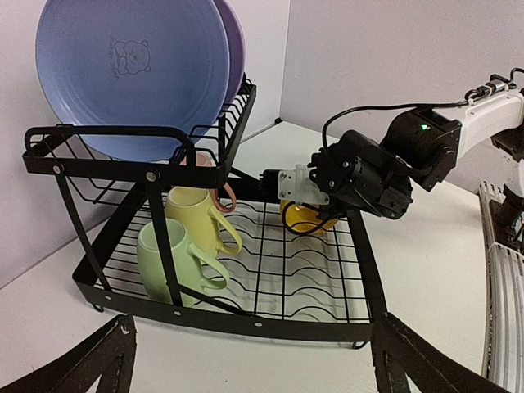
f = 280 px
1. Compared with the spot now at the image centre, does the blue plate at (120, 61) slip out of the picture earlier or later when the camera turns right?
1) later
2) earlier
2) earlier
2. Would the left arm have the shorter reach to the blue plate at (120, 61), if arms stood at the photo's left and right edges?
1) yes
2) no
1) yes
